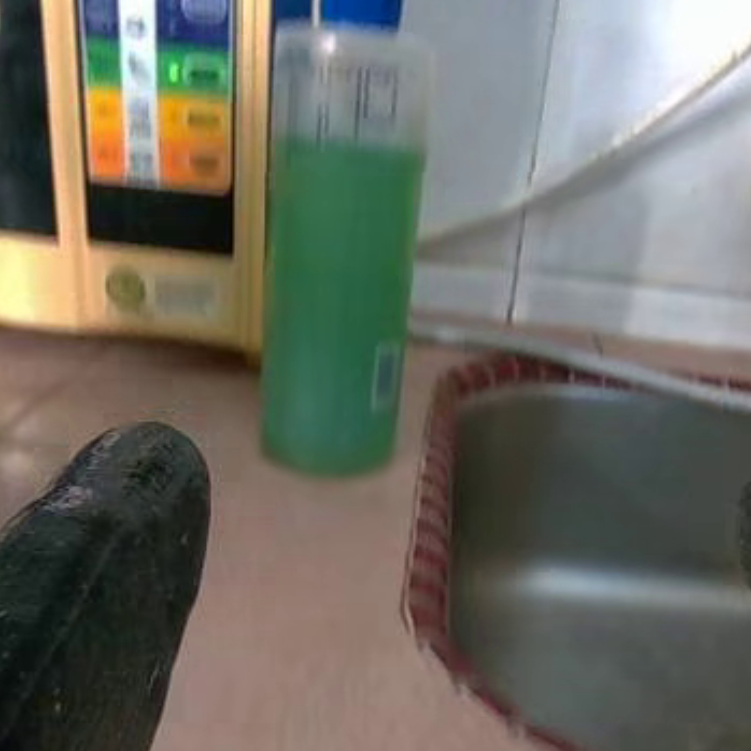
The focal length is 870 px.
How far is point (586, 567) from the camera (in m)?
0.556
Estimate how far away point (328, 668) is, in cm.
25.2
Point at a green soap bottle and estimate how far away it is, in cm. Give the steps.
Pixel: (343, 252)
Edge pixels: (269, 190), (419, 200)
Span in pixels = sqrt((419 - 269)^2 + (200 - 190)^2) = 150 px
Actual span: about 5.7 cm
Depth = focal length * actual span / span in pixels = 870 * 5.7 / 150 = 33.1 cm
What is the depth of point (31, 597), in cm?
6.6
